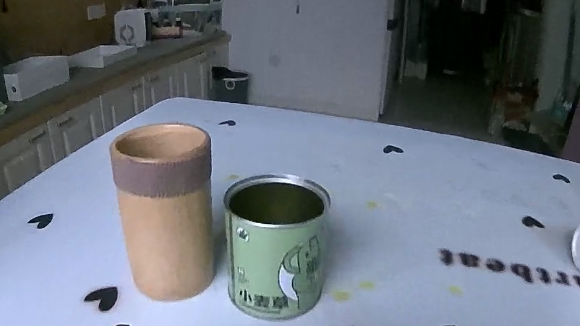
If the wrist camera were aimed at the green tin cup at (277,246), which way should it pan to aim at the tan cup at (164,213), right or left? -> left
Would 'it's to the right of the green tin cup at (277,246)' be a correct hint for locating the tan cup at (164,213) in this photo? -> no
